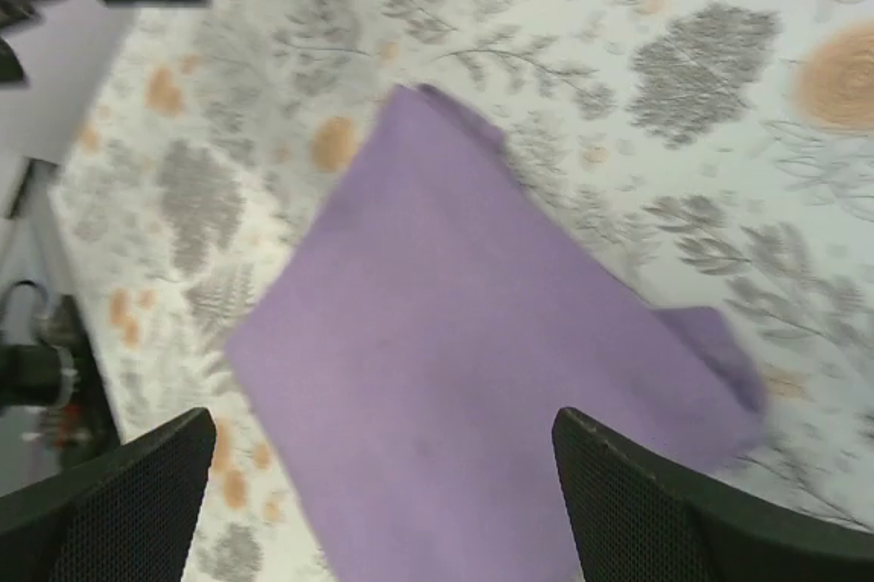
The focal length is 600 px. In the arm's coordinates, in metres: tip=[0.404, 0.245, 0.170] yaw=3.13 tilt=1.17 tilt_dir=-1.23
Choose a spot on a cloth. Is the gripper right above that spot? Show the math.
Cloth: pixel (409, 359)
Where the gripper would land: (606, 430)
Offset right in the image ≈ -0.106 m
Offset up in the image ≈ 0.041 m
Image right, in the arm's axes = (cos(yaw), sin(yaw)) = (cos(3.13), sin(3.13)) = (-1.000, 0.012)
Image up, in the arm's axes = (-sin(yaw), cos(yaw)) = (-0.012, -1.000)
Move = offset right × image right + offset up × image up = -0.106 × (-1.000, 0.012) + 0.041 × (-0.012, -1.000) = (0.106, -0.042) m
New position = tip + move = (0.404, 0.245) + (0.106, -0.042) = (0.510, 0.203) m
Length of the move = √(0.106² + (-0.042)²) = 0.114 m
Lined up (within 0.02 m)? 0.114 ≥ 0.02, so no
